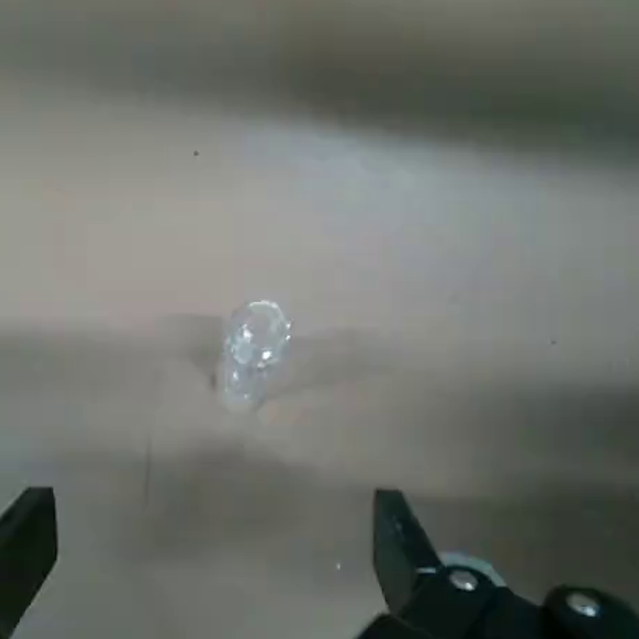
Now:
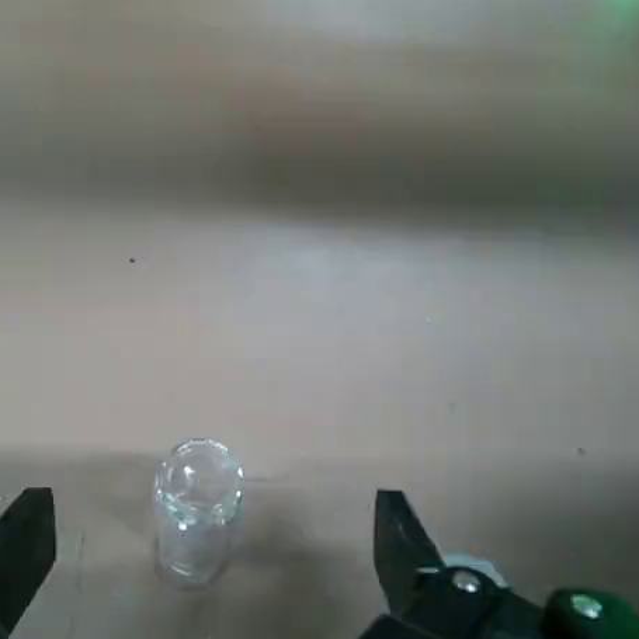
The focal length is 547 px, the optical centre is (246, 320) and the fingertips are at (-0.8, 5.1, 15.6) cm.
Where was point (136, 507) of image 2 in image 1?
[198, 352]
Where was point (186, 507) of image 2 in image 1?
[241, 353]
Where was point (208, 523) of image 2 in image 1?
[261, 361]
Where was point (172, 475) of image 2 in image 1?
[236, 324]
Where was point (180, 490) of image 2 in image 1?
[237, 340]
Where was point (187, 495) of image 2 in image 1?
[243, 343]
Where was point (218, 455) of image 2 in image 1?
[273, 313]
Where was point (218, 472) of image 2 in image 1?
[271, 325]
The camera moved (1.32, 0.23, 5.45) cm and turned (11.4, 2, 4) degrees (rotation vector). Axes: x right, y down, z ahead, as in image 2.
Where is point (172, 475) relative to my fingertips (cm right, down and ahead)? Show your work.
Match in image 1: (236, 324)
Lens distortion: small
With the camera's turn undone = (236, 324) rotated by (-11.4, -2, -4) degrees = (221, 436)
Disparity in x = 221 − 172 = 49 px
Pixels from centre = 221 − 246 = -25 px
Depth = (focal length × move right − pixels from centre × move ahead) / disparity = (547 × 1.32 − (-25) × 5.45) / 49 = (722.04 − (-136.25)) / 49 = 858.29 / 49 = 17.5 cm
Right of the camera = (x − centre x) × depth / focal length = (172 − 246) × 17.5 / 547 = -2.4 cm
Down from the camera = (y − centre y) × depth / focal length = (475 − 320) × 17.5 / 547 = 5.0 cm
From the fingertips = (right, down, depth) − fingertips = (-2.4, 5.0, 17.5) − (-0.8, 5.1, 15.6) = (-1.6, -0.1, 1.9) cm
Is that point where the fingertips would close? no
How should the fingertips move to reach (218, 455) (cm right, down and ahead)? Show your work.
Match in image 1: (273, 313)
Lens distortion: small
With the camera's turn undone = (273, 313) rotated by (-11.4, -2, -4) degrees = (257, 422)
Disparity in x = 257 − 218 = 39 px
Pixels from centre = 257 − 246 = 11 px
Depth = (focal length × move right − pixels from centre × move ahead) / disparity = (547 × 1.32 − 11 × 5.45) / 39 = (722.04 − 59.95) / 39 = 662.09 / 39 = 17.0 cm
Right of the camera = (x − centre x) × depth / focal length = (218 − 246) × 17.0 / 547 = -0.9 cm
Down from the camera = (y − centre y) × depth / focal length = (455 − 320) × 17.0 / 547 = 4.2 cm
From the fingertips = (right, down, depth) − fingertips = (-0.9, 4.2, 17.0) − (-0.8, 5.1, 15.6) = (-0.1, -0.9, 1.4) cm
Is that point where the fingertips would close? maybe
